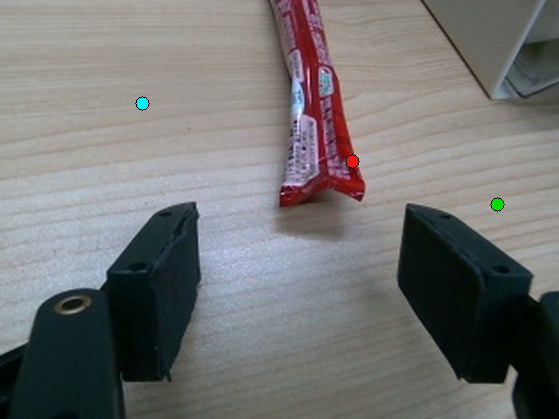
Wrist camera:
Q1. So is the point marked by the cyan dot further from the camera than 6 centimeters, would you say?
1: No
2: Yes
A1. 2

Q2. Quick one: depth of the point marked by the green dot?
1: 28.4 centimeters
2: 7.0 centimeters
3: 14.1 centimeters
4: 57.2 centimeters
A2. 3

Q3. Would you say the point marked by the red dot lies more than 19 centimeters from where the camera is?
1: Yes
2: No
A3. 2

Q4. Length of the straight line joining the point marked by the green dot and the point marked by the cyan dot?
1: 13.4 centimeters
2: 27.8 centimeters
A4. 1

